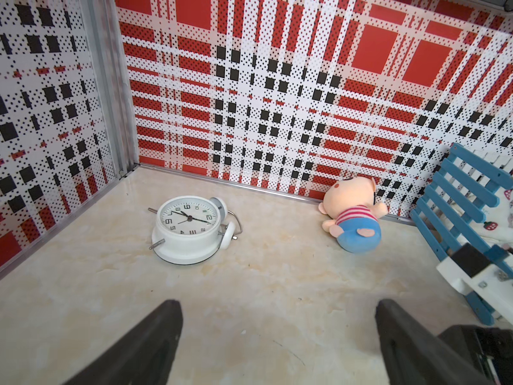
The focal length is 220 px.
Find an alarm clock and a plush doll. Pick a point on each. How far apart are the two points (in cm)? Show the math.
Alarm clock: pixel (188, 237), depth: about 32.7 cm
Plush doll: pixel (348, 203), depth: about 45.6 cm
Difference across the image: about 28.9 cm
Depth difference = 45.6 - 32.7 = 12.9 cm
Distance = sqrt(difference across the image^2 + depth difference^2) = sqrt(28.9^2 + 12.9^2) = 31.6 cm
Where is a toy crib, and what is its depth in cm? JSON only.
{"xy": [475, 173], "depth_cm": 48.2}
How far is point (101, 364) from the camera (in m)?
0.064
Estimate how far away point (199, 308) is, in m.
0.301
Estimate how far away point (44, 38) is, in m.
0.330
